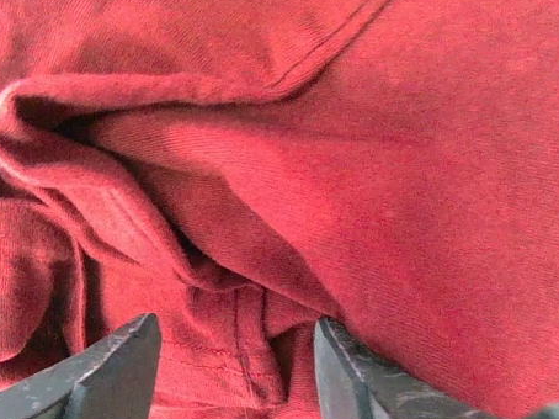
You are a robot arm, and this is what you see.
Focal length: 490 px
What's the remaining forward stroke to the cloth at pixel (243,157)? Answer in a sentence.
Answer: The forward distance from the fingertips along the gripper's axis to the cloth at pixel (243,157) is 14 mm.
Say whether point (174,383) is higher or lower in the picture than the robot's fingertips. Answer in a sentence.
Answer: Point (174,383) is lower in the picture.
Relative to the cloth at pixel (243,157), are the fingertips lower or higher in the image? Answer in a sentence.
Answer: The fingertips are lower in the image.
